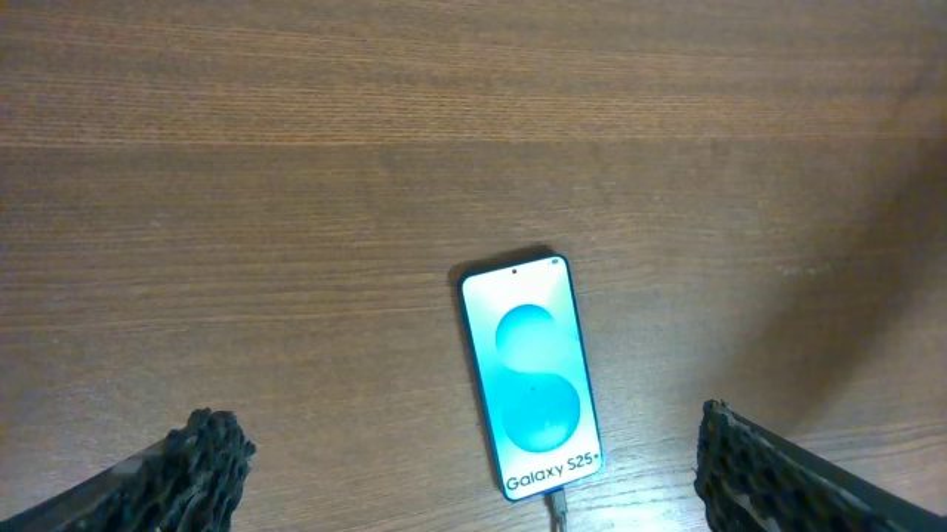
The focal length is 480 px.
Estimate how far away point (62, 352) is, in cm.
25.8
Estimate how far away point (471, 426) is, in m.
0.317
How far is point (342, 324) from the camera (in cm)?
29.4
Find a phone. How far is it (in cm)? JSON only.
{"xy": [518, 296], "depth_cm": 31.1}
